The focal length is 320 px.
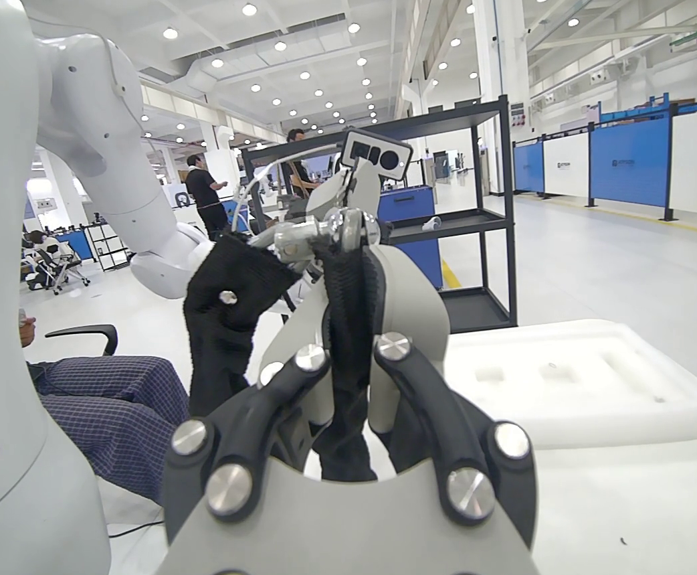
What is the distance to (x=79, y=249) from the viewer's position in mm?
4954

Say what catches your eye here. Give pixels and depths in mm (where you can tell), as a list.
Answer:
- foam tray (586,386): 394 mm
- lock (308,234)

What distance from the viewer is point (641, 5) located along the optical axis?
150.67 inches

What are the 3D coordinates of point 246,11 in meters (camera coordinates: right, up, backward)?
(-1.532, 4.044, -4.402)

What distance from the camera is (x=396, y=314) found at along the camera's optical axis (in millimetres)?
111

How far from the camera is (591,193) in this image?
11.556 ft

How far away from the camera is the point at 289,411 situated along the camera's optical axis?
0.08m

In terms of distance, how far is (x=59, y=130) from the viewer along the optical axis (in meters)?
0.33

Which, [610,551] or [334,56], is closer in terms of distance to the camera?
[610,551]

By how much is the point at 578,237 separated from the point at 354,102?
517.5 centimetres

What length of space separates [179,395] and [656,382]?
1.09 meters

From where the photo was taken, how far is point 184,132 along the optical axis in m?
5.98

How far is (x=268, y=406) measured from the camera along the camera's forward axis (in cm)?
7.9

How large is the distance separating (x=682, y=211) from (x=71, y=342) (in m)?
5.33

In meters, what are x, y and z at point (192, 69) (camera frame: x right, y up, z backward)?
(-2.914, 3.990, -5.649)

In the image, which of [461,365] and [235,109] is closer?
[461,365]

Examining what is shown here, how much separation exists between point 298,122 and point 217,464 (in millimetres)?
7196

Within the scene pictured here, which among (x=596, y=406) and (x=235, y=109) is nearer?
(x=596, y=406)
